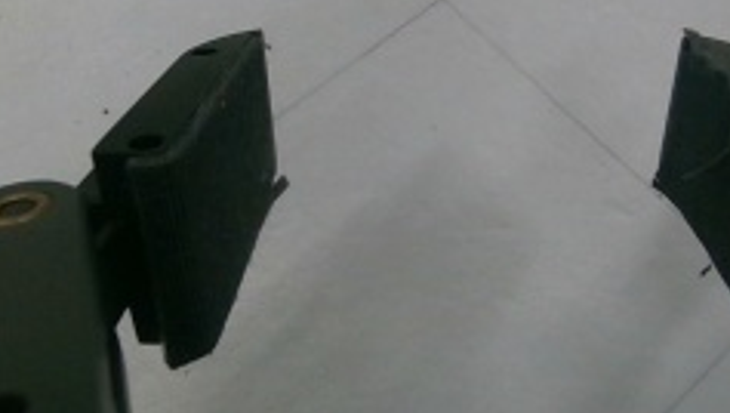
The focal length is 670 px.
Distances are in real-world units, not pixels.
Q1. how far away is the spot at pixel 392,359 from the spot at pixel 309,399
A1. 0.6 inches

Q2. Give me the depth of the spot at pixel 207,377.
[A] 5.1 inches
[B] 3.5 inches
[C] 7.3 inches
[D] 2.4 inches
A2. [A] 5.1 inches

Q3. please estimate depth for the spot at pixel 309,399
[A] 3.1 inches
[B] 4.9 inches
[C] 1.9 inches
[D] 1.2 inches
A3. [B] 4.9 inches

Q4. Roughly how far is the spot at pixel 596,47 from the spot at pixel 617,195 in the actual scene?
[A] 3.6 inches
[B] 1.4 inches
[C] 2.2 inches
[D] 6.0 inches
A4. [B] 1.4 inches

